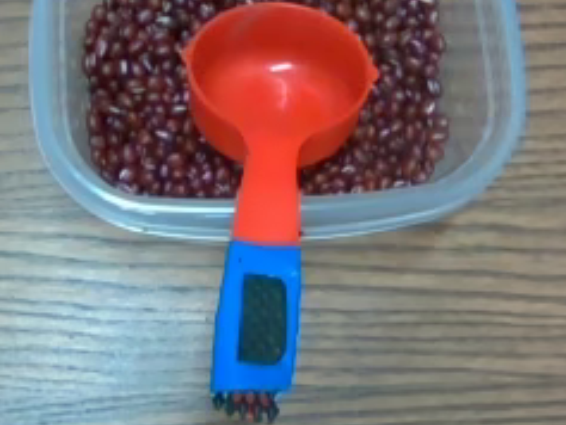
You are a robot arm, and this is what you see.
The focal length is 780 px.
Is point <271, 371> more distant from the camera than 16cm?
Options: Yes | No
Yes

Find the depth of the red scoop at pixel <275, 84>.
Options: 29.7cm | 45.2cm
29.7cm

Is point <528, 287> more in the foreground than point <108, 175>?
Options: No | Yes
No

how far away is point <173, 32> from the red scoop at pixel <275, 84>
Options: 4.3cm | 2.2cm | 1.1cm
4.3cm

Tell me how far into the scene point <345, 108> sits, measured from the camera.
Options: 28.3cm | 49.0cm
28.3cm

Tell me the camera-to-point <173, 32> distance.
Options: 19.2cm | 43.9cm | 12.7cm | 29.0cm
29.0cm

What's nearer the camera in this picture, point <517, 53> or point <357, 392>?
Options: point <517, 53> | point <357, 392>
point <517, 53>

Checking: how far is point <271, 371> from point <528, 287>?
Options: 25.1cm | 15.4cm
15.4cm

